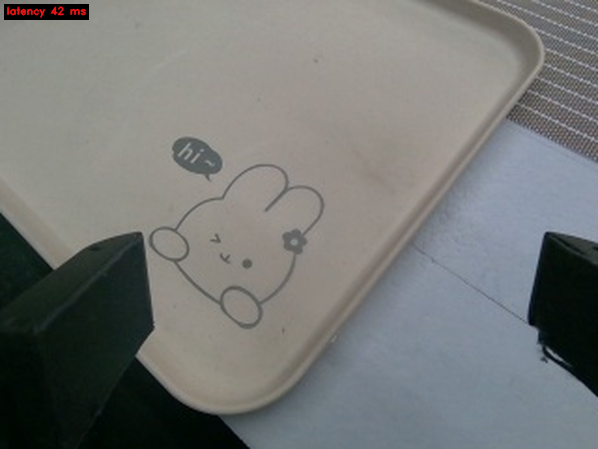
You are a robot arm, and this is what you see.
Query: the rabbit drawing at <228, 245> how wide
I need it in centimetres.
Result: 6.7 cm.
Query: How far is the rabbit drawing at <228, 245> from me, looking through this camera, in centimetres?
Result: 19.0 cm.
